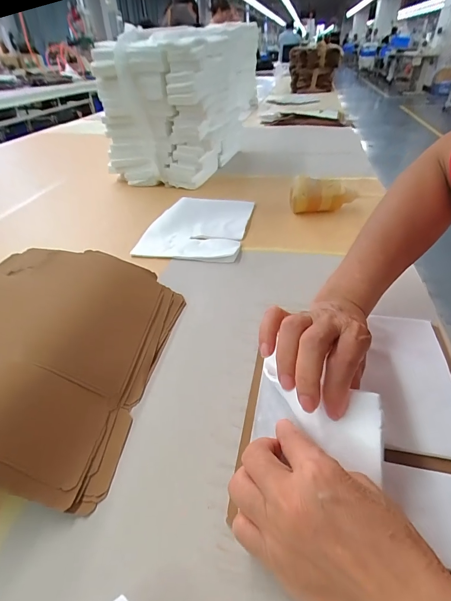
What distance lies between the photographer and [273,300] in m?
0.450

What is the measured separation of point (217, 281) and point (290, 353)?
25.1 cm

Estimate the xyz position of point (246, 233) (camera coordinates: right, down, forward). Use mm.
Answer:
(37, -117, 572)

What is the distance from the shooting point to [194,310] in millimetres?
427

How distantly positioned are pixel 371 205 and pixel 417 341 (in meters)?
0.359

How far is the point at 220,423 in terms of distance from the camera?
11.72 inches

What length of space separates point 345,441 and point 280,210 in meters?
0.480

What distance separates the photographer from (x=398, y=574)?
0.160 meters

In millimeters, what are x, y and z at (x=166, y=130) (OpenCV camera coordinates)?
(-126, -362, 696)

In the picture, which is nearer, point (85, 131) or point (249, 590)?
point (249, 590)

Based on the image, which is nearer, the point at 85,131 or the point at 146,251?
the point at 146,251

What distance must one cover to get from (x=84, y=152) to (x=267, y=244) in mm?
1117

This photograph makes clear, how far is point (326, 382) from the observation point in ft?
0.777

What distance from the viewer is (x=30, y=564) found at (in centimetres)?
22.3

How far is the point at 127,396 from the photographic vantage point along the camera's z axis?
1.039 feet

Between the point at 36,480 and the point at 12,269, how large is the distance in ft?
0.869

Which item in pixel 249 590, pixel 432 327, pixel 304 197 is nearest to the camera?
pixel 249 590

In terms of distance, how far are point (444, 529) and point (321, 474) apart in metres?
0.108

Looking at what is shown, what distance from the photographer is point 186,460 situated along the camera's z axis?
27.4 cm

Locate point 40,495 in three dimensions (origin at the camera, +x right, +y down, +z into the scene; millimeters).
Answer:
(-132, 139, 234)

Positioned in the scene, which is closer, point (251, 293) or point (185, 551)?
point (185, 551)

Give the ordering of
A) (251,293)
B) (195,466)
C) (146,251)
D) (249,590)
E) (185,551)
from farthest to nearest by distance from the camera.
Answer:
(146,251), (251,293), (195,466), (185,551), (249,590)

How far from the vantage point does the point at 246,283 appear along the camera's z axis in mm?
472
